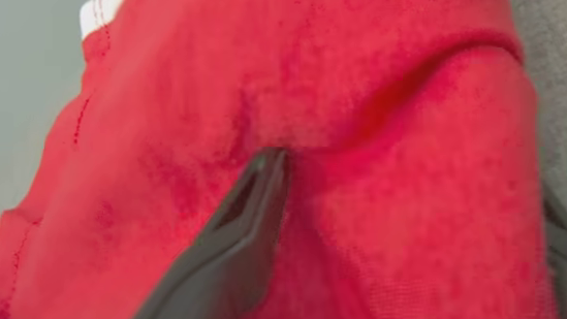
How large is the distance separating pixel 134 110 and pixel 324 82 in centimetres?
4.5

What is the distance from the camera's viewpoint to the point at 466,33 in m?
0.086

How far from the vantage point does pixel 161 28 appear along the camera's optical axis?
11.9 cm

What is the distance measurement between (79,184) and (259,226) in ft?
0.182

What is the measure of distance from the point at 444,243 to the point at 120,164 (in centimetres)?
7.1

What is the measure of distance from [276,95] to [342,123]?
0.048 feet

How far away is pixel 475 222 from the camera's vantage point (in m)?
0.079

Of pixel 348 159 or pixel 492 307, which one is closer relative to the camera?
pixel 492 307

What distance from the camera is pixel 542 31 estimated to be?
0.332 feet

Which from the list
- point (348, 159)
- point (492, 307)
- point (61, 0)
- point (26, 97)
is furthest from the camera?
point (26, 97)

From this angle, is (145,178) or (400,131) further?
(145,178)

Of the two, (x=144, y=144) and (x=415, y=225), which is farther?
(x=144, y=144)

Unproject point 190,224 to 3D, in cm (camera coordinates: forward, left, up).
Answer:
(11.1, 1.8, -1.3)

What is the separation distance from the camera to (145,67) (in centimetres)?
11.7

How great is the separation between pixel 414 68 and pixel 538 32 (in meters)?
0.035

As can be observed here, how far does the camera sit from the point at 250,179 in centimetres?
9.8

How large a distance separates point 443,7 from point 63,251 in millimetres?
98

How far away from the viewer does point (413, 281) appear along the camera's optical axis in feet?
0.271

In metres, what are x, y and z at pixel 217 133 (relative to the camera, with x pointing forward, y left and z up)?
(0.106, 0.013, 0.005)

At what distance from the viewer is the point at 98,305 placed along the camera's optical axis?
0.119 m

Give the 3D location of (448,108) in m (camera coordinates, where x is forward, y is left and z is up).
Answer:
(0.086, -0.029, 0.009)

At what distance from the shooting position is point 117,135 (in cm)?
11.9

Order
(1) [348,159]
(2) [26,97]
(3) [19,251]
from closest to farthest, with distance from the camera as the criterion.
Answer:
(1) [348,159] < (3) [19,251] < (2) [26,97]
